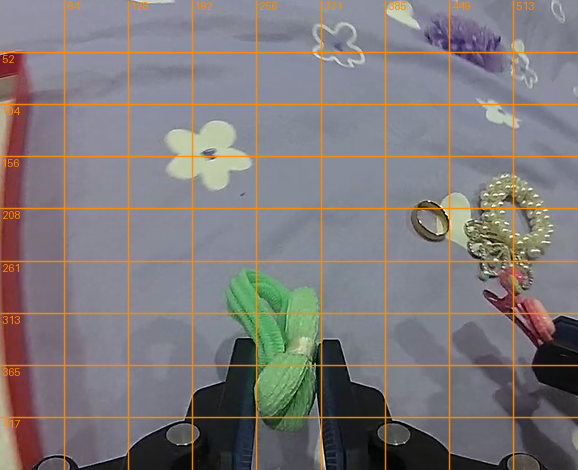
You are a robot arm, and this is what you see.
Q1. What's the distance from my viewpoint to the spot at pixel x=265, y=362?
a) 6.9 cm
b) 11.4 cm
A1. b) 11.4 cm

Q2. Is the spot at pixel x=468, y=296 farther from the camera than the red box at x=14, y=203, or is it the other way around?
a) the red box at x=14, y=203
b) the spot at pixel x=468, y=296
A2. b) the spot at pixel x=468, y=296

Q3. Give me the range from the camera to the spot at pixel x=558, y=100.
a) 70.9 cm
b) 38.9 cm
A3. b) 38.9 cm

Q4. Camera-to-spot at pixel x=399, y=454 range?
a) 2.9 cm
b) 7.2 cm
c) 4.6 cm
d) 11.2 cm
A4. b) 7.2 cm

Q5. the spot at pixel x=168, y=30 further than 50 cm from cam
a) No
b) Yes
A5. a) No

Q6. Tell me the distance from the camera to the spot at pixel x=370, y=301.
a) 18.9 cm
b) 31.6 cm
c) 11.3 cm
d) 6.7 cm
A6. a) 18.9 cm

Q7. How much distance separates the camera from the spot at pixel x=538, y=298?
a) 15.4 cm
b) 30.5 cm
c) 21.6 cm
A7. c) 21.6 cm

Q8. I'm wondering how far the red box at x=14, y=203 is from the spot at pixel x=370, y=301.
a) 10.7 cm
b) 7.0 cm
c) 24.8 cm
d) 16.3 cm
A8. d) 16.3 cm

